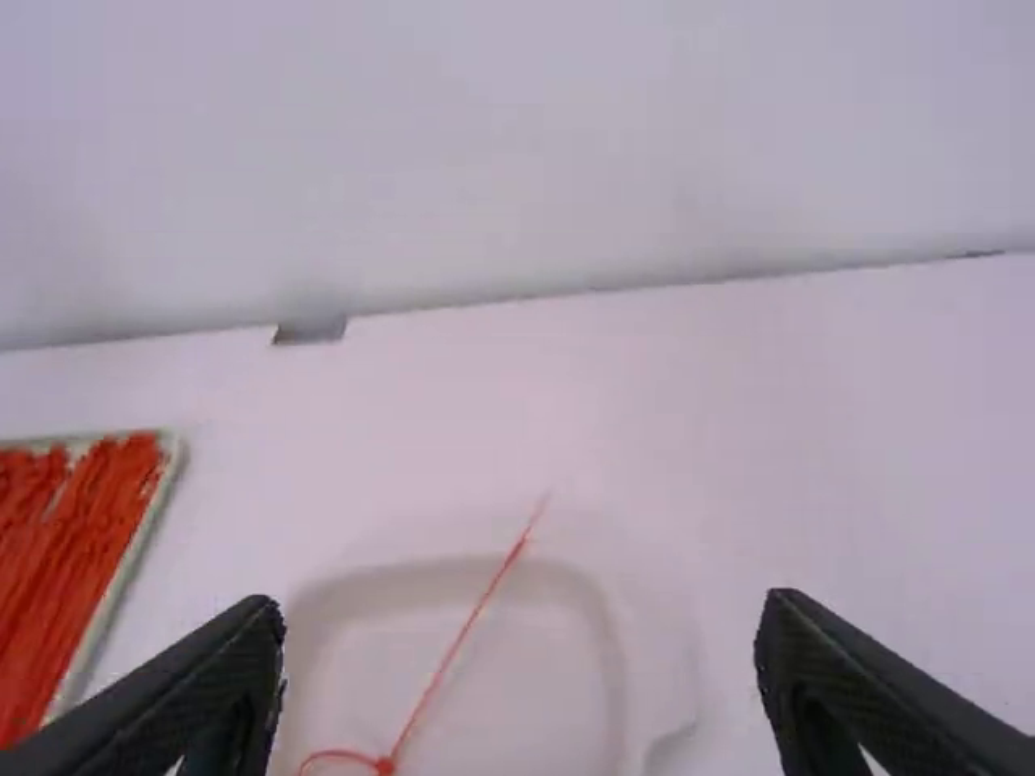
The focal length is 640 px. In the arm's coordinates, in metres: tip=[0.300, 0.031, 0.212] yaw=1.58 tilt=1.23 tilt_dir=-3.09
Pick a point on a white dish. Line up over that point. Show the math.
White dish: at (550, 687)
Spot straight below the gripper: below the image
Gap right in the image ≈ -0.019 m
Gap up in the image ≈ 0.077 m
Image right, in the arm's axes = (cos(yaw), sin(yaw)) = (cos(1.58), sin(1.58)) = (-0.009, 1.000)
Image up, in the arm's axes = (-sin(yaw), cos(yaw)) = (-1.000, -0.009)
Move = gap right × image right + gap up × image up = -0.019 × (-0.009, 1.000) + 0.077 × (-1.000, -0.009) = (-0.077, -0.020) m
New position = tip + move = (0.300, 0.031) + (-0.077, -0.020) = (0.223, 0.011) m
Length of the move = √((-0.077)² + (-0.020)²) = 0.080 m
Lined up before moving (within 0.02 m)? 0.080 ≥ 0.02, so no
